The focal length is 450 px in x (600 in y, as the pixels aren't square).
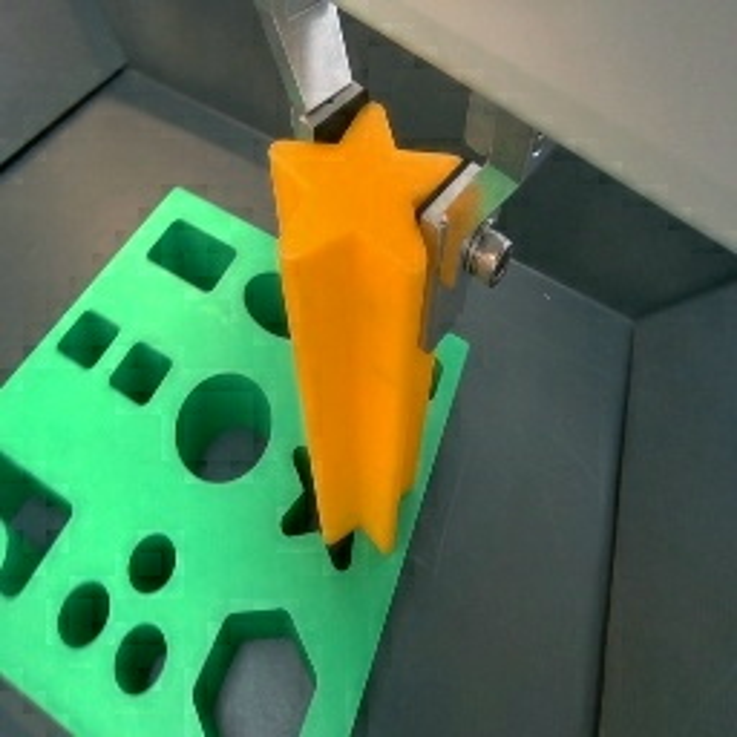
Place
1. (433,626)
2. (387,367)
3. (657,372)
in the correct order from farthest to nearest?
(657,372), (433,626), (387,367)

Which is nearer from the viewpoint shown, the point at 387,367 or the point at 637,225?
the point at 387,367

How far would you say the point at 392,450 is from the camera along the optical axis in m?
0.16

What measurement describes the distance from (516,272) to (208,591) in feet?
1.03

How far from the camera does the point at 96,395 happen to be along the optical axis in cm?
25.3

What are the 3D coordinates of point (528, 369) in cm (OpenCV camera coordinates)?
(13.2, 0.1, 35.1)

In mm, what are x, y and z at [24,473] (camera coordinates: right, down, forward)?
(-179, 42, 237)

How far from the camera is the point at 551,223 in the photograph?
0.37 m

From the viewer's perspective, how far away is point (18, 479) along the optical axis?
0.26 meters

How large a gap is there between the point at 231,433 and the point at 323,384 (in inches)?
7.13

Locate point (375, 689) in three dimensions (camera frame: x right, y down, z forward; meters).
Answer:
(0.009, 0.133, 0.247)

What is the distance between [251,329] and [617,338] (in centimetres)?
29.8

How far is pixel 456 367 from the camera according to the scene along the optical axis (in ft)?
0.93

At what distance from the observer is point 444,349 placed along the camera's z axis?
11.41 inches

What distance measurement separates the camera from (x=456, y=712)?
0.803 feet

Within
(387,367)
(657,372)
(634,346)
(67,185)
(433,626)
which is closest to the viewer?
(387,367)

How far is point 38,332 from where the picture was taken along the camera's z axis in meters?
0.33

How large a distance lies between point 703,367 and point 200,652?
34.1cm

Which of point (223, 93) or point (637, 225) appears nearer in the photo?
point (637, 225)

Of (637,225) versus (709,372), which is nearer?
(709,372)

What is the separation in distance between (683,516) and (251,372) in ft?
0.87

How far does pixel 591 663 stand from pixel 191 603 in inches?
8.94

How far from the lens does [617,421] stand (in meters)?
0.34
